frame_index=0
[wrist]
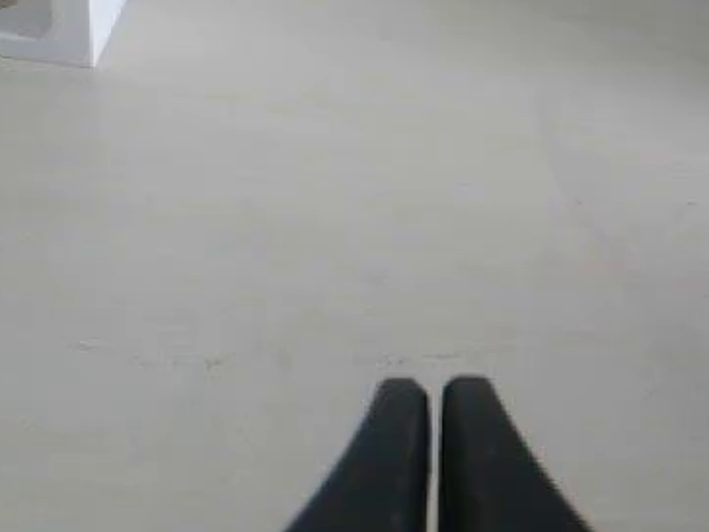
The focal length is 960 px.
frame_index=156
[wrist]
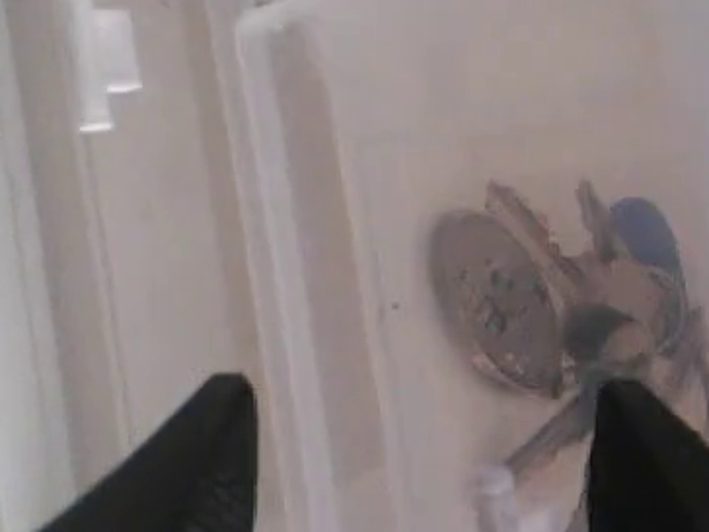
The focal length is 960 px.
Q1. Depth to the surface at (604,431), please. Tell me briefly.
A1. That's 112 mm.

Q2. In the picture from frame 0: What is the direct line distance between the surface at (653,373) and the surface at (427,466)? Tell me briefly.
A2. 267 mm or so.

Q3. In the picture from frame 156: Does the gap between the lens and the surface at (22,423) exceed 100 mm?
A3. yes

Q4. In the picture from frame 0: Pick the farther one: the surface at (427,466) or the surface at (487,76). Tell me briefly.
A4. The surface at (487,76), it's more distant.

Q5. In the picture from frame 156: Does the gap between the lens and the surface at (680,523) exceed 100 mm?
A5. no

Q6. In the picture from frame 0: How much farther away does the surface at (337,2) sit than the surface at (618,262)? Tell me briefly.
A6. Depth difference is 140 mm.

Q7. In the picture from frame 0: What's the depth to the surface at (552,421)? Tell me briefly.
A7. The depth is 323 mm.

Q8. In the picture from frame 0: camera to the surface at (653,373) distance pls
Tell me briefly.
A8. 344 mm.

